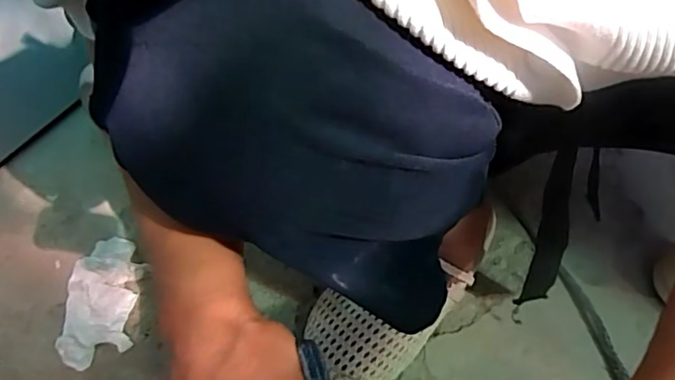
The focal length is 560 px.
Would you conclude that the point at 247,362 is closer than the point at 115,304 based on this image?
Yes

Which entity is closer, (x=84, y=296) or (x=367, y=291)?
(x=367, y=291)

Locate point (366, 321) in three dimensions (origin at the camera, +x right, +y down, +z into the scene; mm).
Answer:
(26, 117, 490)

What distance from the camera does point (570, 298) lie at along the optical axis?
0.531m

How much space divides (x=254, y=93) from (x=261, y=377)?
0.136 metres

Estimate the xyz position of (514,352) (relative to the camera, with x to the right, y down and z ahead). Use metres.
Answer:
(0.161, 0.148, 0.501)

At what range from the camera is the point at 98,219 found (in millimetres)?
668

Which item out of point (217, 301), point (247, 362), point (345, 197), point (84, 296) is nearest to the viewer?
point (345, 197)

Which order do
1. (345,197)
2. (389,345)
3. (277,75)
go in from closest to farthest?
(277,75) → (345,197) → (389,345)

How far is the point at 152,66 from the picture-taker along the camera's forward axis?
174 mm

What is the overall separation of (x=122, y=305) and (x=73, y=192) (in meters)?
0.208

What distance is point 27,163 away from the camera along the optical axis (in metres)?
0.737

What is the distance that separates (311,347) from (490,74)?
14.4 centimetres

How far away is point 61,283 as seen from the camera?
2.003ft

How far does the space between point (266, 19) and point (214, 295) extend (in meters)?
0.160

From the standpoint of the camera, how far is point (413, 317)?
32.8 cm

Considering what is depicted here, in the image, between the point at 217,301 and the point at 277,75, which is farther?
the point at 217,301

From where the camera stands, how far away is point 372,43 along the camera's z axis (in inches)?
6.67

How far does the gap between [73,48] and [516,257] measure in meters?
0.646

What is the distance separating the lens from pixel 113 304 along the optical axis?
56.4 centimetres

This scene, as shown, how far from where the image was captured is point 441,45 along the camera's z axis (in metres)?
0.183

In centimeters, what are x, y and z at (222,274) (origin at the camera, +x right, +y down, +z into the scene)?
(-5.9, 4.3, 28.7)
